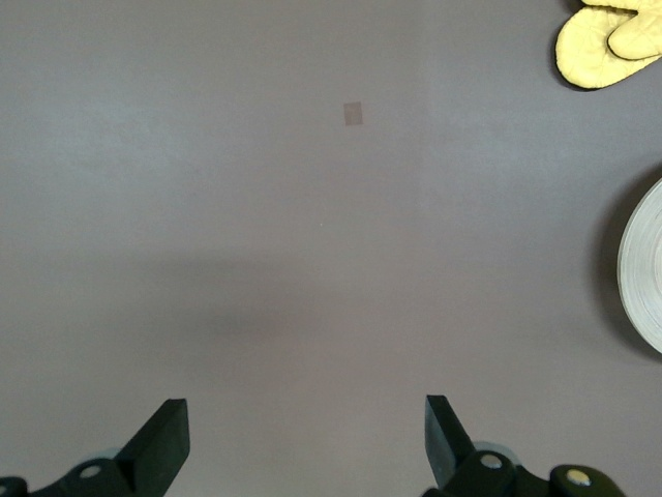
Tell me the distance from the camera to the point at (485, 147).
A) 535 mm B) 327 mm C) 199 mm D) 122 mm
A
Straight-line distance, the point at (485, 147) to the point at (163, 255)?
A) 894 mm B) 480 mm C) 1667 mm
B
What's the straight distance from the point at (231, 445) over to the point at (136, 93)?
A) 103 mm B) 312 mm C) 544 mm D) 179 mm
C
